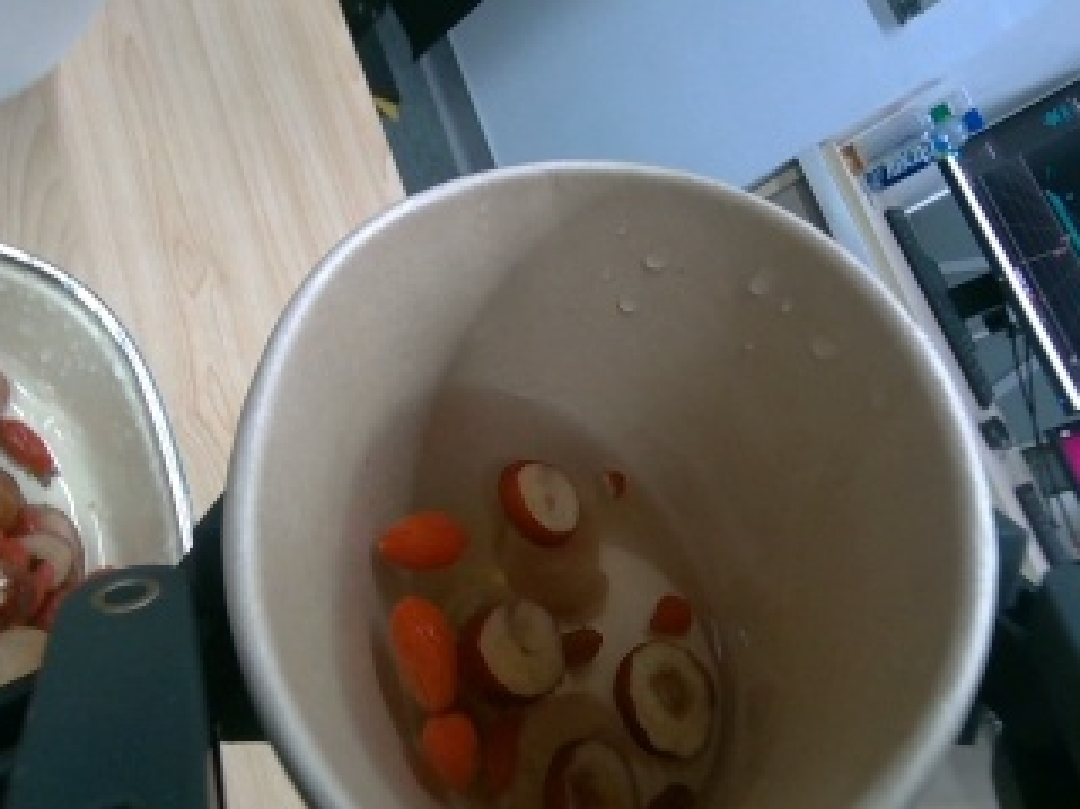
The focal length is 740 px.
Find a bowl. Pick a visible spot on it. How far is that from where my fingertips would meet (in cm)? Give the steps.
Where the fingertips would meet: pixel (567, 445), depth ≈ 11.2 cm
Bowl: pixel (587, 316), depth ≈ 12.0 cm
Ahead = object depth - fingertip depth = 12.0 - 11.2 = 0.8 cm
Right of the fingertips ≈ 0.4 cm
Down from the fingertips ≈ -2.1 cm
Total distance = √(ahead² + right² + down²) = √(0.8² + 0.4² + (-2.1)²) = 2.3 cm
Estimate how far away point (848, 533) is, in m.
0.090
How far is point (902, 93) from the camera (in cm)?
122.8
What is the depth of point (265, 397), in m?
0.074
